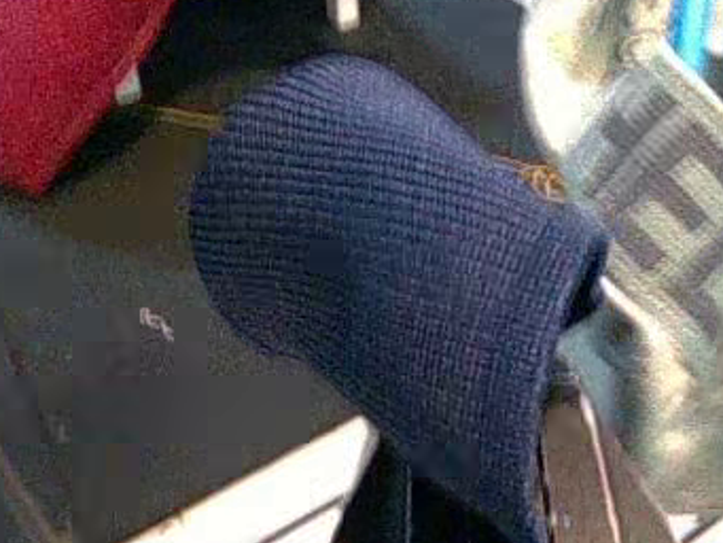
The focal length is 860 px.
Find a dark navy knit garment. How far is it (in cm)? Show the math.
Location: (372, 249)
Edges: (356, 404), (597, 227)
Span in pixels = √((597 − 356)² + (404 − 227)²) = 299 px
Physical span ≈ 2.7 cm
Depth = focal length × physical span / span in pixels = 860 × 2.7 / 299 = 7.8 cm
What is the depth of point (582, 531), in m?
0.073
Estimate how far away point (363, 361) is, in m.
0.078
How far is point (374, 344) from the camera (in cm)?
7.7
